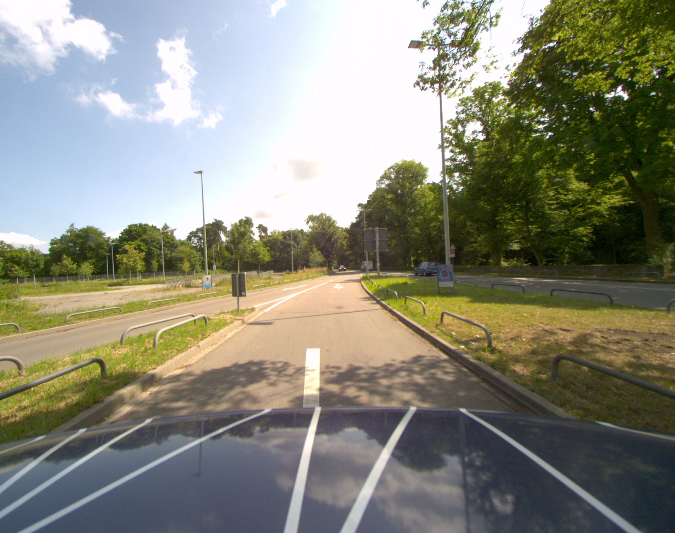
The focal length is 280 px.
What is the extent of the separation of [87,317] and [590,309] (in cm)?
1626

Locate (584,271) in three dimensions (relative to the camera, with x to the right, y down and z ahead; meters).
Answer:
(17.10, 0.35, 20.91)

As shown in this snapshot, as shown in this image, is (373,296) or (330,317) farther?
(373,296)

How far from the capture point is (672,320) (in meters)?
6.74

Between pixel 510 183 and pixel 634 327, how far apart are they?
77.3 feet

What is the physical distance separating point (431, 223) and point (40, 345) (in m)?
46.8

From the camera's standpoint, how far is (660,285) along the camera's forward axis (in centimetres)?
1496

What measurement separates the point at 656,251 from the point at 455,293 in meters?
15.6

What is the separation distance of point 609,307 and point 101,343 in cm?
1349

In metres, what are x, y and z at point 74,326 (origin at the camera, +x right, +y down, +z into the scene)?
(-8.59, 1.94, 8.61)

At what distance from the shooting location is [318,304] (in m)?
12.0

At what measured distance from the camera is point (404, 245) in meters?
63.7

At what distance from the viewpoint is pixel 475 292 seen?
1246 cm

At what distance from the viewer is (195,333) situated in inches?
251

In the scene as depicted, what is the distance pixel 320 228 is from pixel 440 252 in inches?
1437

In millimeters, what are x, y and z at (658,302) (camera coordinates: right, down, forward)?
(10184, 1133, 9725)

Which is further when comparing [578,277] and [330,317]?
[578,277]

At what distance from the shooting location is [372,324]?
7.82 metres

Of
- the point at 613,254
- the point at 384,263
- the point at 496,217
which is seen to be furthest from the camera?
the point at 384,263

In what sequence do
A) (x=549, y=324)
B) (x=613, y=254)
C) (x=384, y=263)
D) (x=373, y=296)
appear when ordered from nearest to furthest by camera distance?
(x=549, y=324) → (x=373, y=296) → (x=613, y=254) → (x=384, y=263)

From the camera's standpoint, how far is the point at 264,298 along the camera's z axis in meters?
15.4

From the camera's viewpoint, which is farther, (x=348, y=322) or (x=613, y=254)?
(x=613, y=254)

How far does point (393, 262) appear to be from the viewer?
223ft
